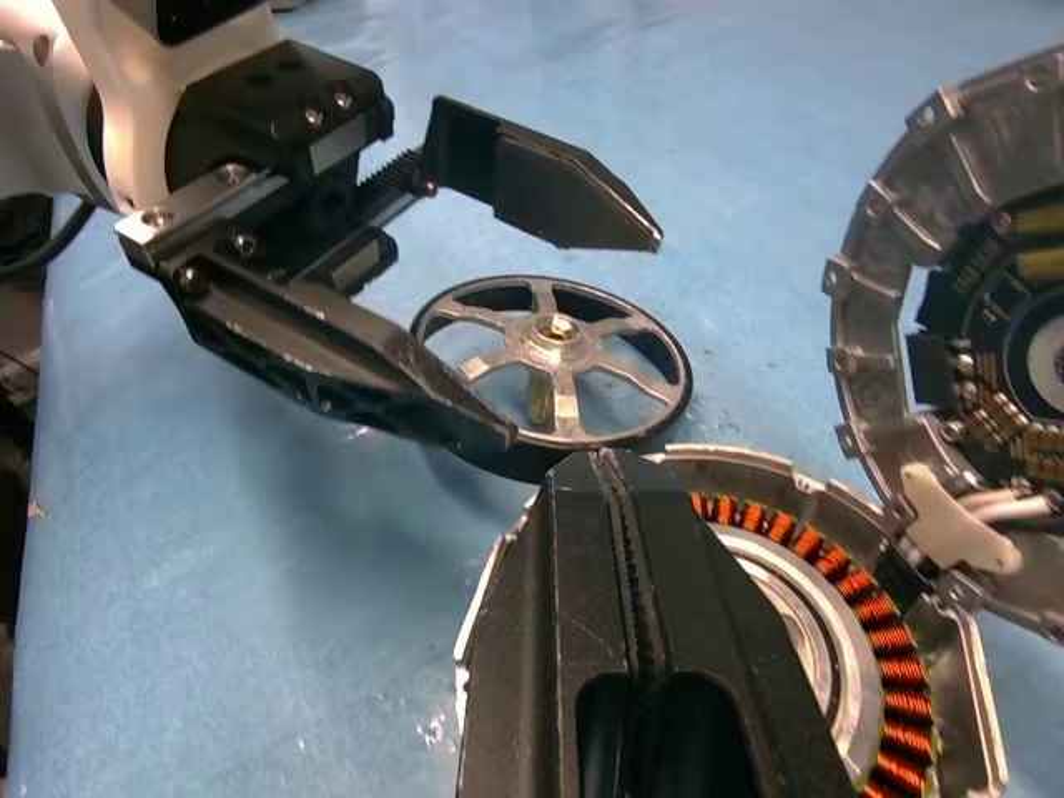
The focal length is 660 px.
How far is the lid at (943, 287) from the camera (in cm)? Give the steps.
Actual span ≈ 9.0 cm
Edge pixels: (943, 88), (943, 587)
Span in pixels = 587 − 88 = 499 px
Distance = focal length × actual span ÷ span in pixels = 660 × 9.0 ÷ 499 = 11.9 cm
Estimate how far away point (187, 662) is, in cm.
17.2
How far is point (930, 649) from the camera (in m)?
0.13
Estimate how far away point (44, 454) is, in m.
0.24
